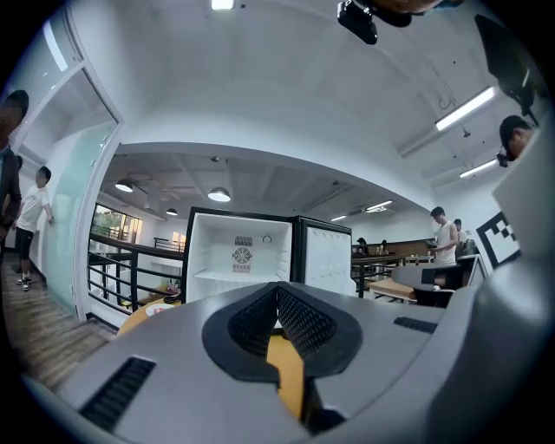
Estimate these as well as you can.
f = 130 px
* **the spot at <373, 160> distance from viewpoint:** 191.6 centimeters
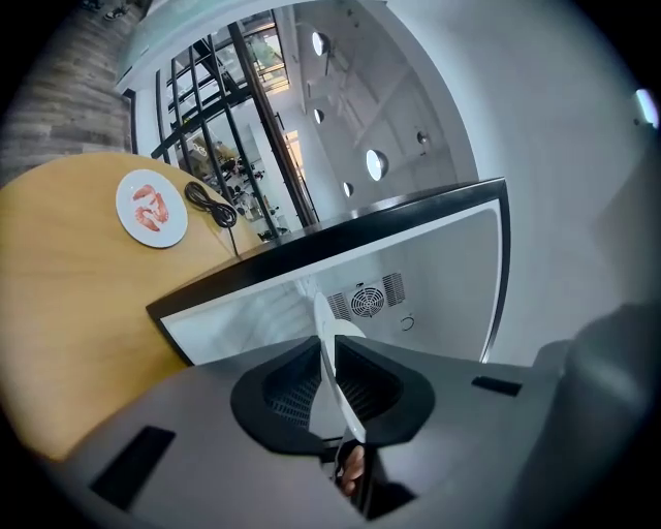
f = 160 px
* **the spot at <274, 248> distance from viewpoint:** 11.5 centimeters
